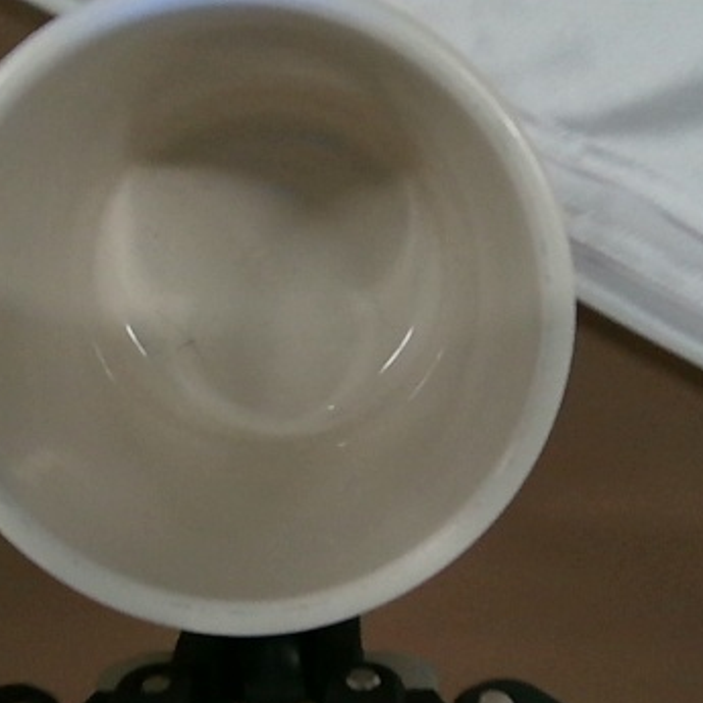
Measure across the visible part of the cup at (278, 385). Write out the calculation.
Real size: about 9.7 cm
Opposite edges: (89, 5), (386, 600)
Size in the image = sqrt((386 - 89)^2 + (600 - 5)^2) = 665 px
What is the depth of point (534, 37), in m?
0.260
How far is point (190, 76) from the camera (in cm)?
14.3
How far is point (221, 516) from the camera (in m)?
0.149
